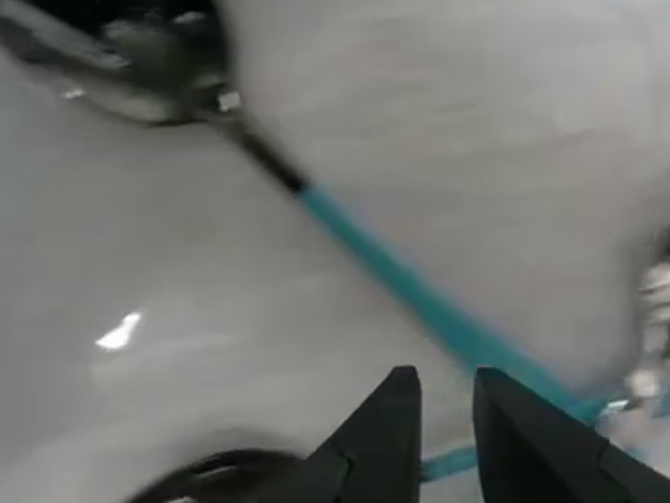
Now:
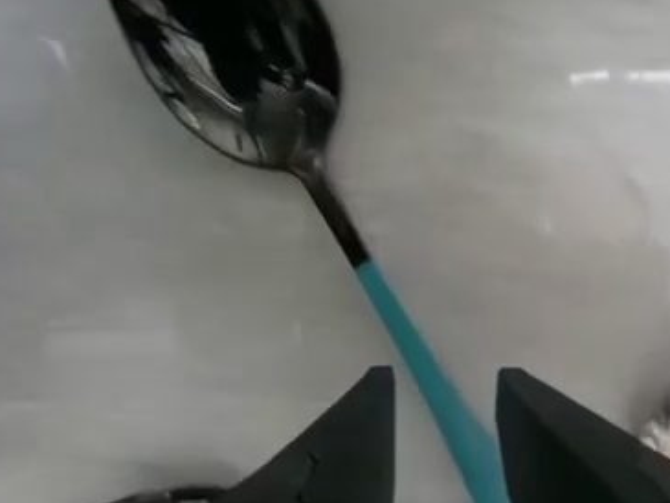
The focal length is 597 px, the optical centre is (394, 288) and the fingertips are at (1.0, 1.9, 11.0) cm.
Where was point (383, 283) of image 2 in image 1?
[333, 207]
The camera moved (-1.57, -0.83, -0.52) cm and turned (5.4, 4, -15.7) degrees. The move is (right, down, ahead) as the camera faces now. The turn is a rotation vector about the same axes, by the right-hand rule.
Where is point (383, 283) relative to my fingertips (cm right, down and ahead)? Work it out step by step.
Same point in image 1: (333, 207)
Lens distortion: small
Without the rotation = (333, 207) rotated by (-5.4, -4, 15.7) degrees = (308, 244)
Shift in x = 308 - 383 = -75 px
Pixels from centre = 308 - 394 = -86 px
Depth = (focal length * move right - pixels from centre * move ahead) / shift = (597 * (-1.57) - (-86) * (-0.52)) / (-75) = (-937.29 - 44.72) / (-75) = -982.01 / (-75) = 13.1 cm
Right of the camera = (x - centre x) * depth / focal length = (383 - 394) * 13.1 / 597 = -0.2 cm
Down from the camera = (y - centre y) * depth / focal length = (283 - 288) * 13.1 / 597 = -0.1 cm
Offset = (right, down, depth) - fingertips = (-0.2, -0.1, 13.1) - (1.0, 1.9, 11.0) = (-1.2, -2.0, 2.1) cm
Between the fingers? no
